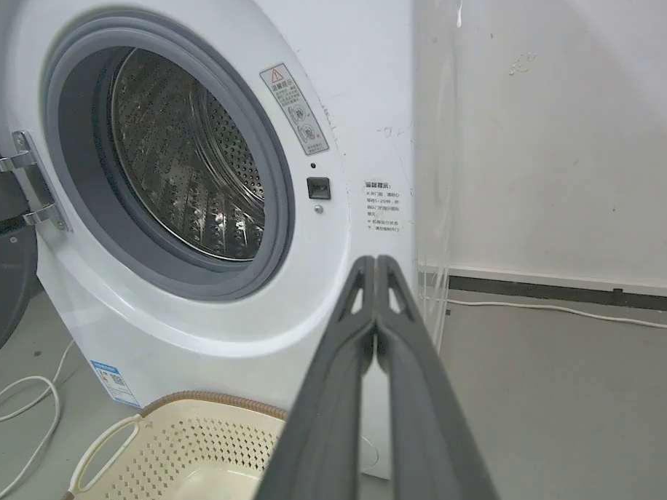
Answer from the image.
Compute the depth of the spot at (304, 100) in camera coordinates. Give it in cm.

Around 31.2 centimeters.

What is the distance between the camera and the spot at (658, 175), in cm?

The camera is 63.7 centimeters from the spot at (658, 175).

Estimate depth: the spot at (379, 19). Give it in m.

0.243 meters from the camera.

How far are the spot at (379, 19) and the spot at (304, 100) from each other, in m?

I get 0.095 meters.

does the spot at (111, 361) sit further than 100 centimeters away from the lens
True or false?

false

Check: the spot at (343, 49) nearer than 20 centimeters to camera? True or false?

false

